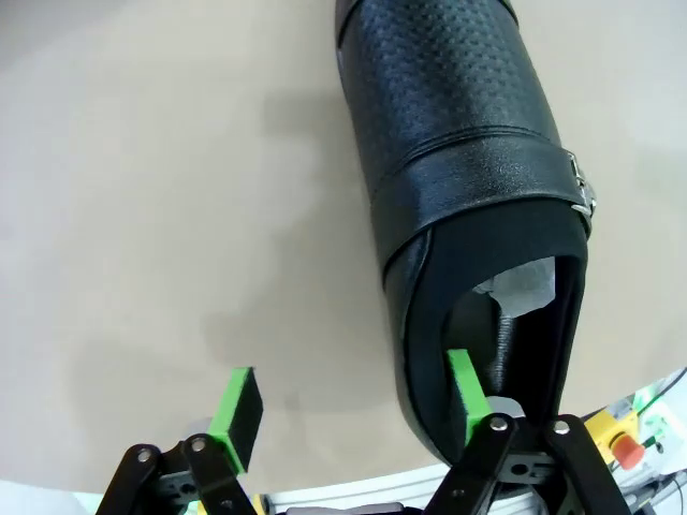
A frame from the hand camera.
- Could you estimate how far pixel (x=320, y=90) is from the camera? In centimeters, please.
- 17.1 centimeters
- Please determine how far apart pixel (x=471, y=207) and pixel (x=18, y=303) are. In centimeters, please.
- 26.3 centimeters
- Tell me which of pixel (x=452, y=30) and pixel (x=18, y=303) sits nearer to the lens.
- pixel (x=452, y=30)
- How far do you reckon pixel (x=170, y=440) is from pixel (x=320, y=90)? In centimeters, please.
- 23.2 centimeters
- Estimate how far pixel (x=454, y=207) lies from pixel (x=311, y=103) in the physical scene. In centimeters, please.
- 10.1 centimeters
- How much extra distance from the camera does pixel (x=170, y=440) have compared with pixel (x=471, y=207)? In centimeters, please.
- 12.1 centimeters
